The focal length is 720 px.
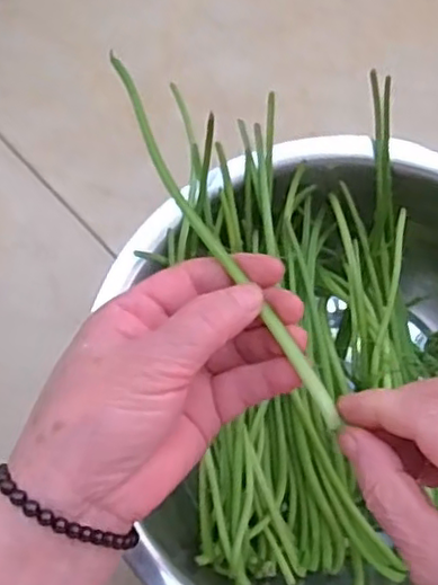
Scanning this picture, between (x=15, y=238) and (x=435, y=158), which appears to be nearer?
(x=435, y=158)

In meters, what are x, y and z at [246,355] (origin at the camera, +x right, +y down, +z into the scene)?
(0.012, 0.028, 0.322)

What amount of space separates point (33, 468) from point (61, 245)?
2.003 ft

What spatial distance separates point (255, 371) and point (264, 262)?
46 millimetres

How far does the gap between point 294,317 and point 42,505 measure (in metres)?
0.120

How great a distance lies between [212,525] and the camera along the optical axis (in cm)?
48.0

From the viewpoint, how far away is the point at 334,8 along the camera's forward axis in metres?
0.876

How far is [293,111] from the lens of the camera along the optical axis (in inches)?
33.85

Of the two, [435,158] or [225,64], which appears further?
[225,64]

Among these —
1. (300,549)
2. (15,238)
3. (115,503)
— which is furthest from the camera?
(15,238)

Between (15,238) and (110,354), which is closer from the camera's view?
(110,354)

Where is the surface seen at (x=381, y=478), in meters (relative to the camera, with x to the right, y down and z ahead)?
(0.059, 0.067, 0.255)

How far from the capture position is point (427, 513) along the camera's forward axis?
0.800ft

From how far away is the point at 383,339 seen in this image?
1.555 ft

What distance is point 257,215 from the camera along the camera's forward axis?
1.649 ft

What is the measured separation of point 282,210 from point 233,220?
0.036m

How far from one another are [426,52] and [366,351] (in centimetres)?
52.5

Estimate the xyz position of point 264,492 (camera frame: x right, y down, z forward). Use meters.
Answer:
(0.031, 0.135, 0.482)

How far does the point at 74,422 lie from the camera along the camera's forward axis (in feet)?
0.857

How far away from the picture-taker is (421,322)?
0.569 m

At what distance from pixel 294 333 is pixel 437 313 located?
30.5cm

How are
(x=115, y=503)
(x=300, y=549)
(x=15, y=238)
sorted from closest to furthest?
(x=115, y=503)
(x=300, y=549)
(x=15, y=238)

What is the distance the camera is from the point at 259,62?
86.3 cm
